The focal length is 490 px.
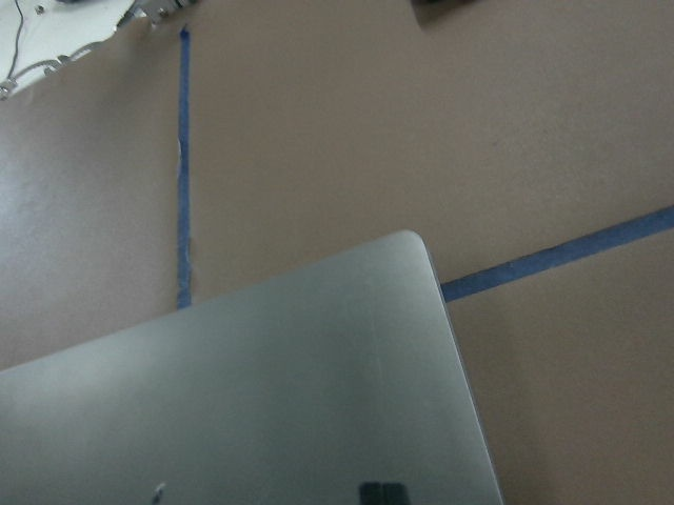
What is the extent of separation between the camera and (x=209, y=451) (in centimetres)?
23.8

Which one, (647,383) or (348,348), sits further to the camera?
(348,348)

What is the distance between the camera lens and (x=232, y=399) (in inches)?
9.72

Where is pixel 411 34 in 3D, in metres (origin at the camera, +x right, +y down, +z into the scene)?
(0.050, -0.149, 0.335)

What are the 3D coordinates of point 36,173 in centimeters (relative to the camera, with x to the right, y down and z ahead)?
(-27.7, -7.1, 44.5)

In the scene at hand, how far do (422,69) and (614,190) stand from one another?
14.5 centimetres

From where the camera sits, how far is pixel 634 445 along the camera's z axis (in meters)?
0.181

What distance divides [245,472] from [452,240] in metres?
0.150

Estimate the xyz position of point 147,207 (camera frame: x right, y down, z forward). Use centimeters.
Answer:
(-14.0, -3.2, 35.8)

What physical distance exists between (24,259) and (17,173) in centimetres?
11.8

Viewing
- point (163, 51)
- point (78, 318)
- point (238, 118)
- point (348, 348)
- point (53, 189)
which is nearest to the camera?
point (348, 348)

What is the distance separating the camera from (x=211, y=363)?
0.263 meters

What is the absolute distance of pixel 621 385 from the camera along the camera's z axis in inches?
7.52

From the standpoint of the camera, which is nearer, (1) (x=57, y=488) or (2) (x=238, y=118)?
(1) (x=57, y=488)

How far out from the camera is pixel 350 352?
0.767 feet

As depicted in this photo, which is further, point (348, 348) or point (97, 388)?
point (97, 388)

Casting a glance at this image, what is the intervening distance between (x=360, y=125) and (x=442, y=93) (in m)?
0.054

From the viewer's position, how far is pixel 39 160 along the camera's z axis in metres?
0.454

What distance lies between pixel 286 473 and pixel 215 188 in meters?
0.198

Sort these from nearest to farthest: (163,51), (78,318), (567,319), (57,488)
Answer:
(567,319)
(57,488)
(78,318)
(163,51)

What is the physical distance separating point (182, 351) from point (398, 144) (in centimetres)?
17.4

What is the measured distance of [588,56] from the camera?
0.270 metres

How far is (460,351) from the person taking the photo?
22.1cm
